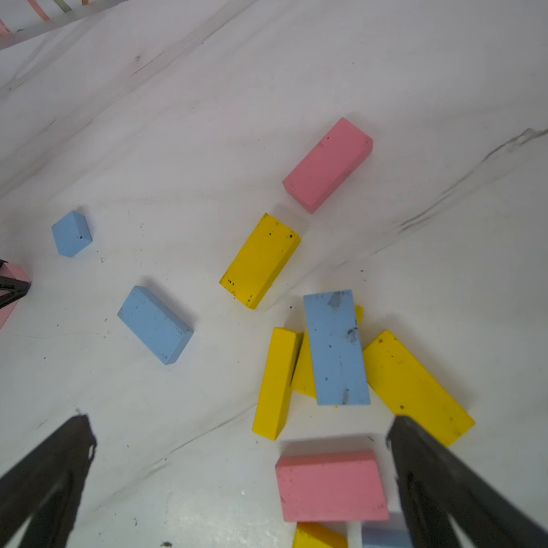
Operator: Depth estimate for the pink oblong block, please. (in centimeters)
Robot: 18.1 cm
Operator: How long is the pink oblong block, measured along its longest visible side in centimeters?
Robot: 5.9 cm
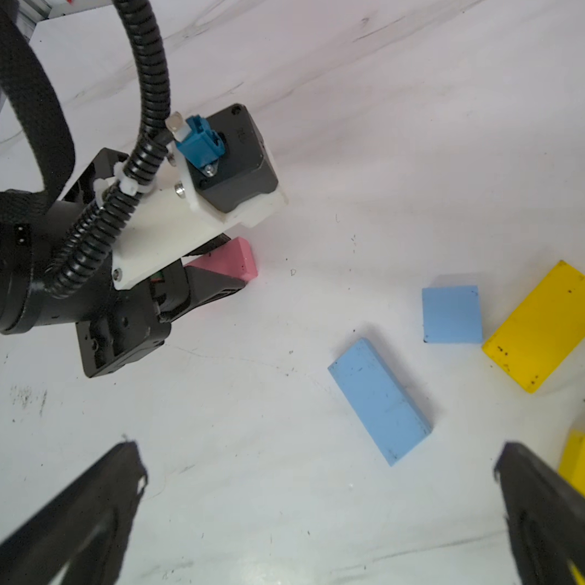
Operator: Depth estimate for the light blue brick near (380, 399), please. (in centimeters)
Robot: 20.9 cm
